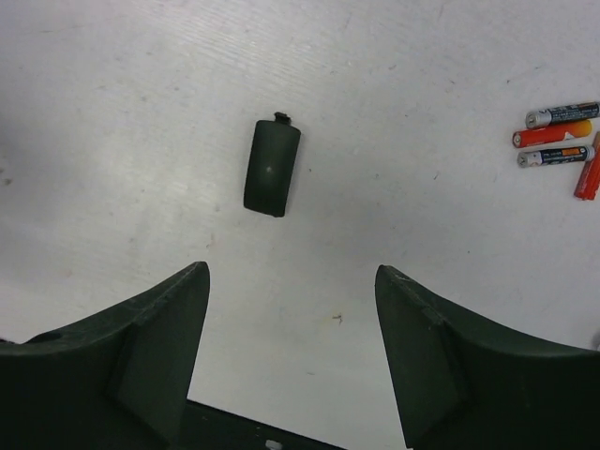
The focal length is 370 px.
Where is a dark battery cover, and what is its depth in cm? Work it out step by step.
Pixel: (273, 168)
Edge pixels: (261, 212), (281, 113)
Apparent span = sqrt((281 - 261)^2 + (212 - 113)^2) = 101 px
Physical span: about 6.0 cm
Depth = focal length * physical span / apparent span = 370 * 6.0 / 101 = 22.0 cm
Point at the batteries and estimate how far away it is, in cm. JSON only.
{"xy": [558, 136], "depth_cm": 21.7}
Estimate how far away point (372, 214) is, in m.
0.239
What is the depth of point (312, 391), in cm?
27.7
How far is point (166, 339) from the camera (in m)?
0.099
